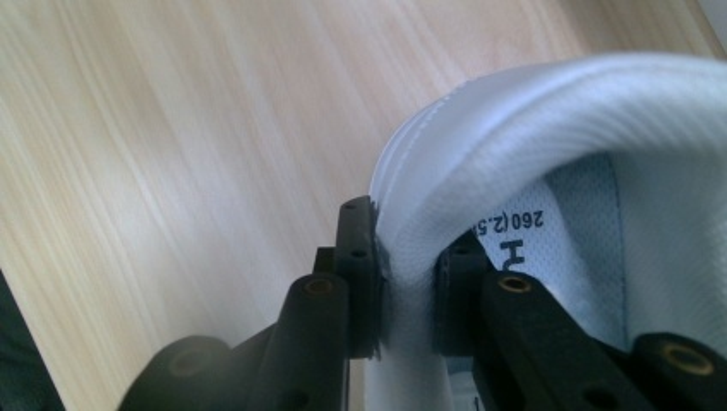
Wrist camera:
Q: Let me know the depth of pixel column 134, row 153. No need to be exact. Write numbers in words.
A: one hundred sixty-nine millimetres
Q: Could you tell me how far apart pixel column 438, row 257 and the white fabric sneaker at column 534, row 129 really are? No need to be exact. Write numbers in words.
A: thirty-two millimetres
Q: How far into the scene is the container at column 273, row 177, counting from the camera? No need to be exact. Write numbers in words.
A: no container in view
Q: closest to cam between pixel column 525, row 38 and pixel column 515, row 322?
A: pixel column 515, row 322
